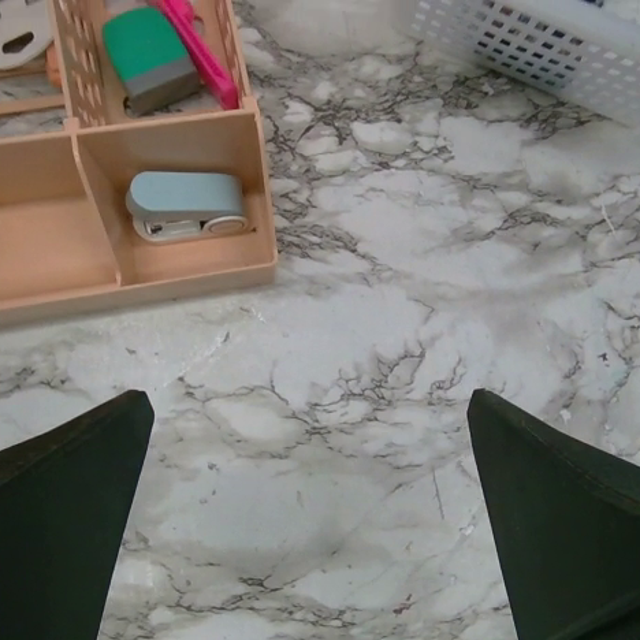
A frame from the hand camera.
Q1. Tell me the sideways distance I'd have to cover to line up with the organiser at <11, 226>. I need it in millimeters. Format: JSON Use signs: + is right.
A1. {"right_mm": -167}

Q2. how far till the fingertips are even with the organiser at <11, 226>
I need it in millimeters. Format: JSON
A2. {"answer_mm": 148}

